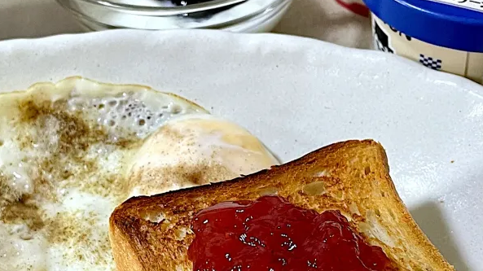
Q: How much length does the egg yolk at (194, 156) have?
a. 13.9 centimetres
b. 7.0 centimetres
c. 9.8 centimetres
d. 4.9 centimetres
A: d. 4.9 centimetres
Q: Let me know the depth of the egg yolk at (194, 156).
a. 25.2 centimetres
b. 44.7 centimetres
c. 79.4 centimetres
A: b. 44.7 centimetres
